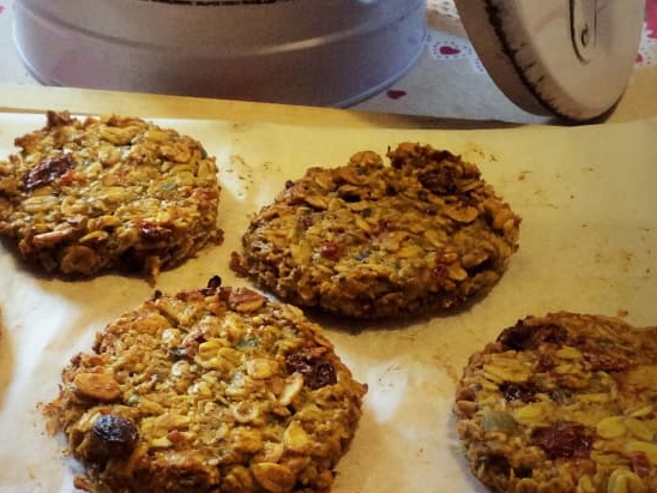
Sanity check: how long is the cookie with dark raisin at pixel (383, 236) really in centimetres?
Answer: Somewhere around 7.7 centimetres.
